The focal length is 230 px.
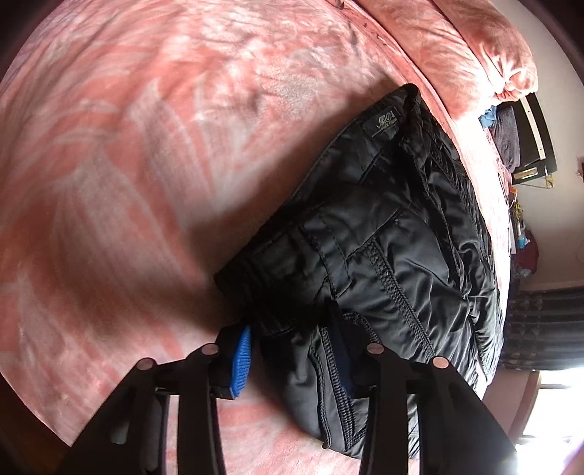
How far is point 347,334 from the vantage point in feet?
0.286

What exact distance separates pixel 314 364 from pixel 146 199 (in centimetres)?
11.7

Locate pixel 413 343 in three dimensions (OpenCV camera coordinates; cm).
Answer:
(9.6, 7.4, 14.7)

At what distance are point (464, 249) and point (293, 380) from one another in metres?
0.231

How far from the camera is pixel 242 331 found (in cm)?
9.3

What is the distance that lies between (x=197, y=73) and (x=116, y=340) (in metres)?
0.157

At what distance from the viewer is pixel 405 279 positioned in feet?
0.482

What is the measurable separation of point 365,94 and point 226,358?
0.796ft

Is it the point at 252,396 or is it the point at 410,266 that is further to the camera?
the point at 410,266

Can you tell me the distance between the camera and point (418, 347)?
0.492 feet

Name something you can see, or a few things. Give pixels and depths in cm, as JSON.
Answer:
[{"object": "bed", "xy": [128, 164], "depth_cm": 8.3}]

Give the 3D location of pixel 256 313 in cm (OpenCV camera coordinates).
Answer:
(-1.7, 3.1, 10.3)

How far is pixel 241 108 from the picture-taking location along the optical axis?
0.373 feet

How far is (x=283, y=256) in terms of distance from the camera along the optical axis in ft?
0.344

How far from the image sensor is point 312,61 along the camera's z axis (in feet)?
0.486

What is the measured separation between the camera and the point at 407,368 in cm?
6.8

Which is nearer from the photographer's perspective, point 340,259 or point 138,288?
point 138,288

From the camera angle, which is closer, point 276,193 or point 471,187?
point 276,193
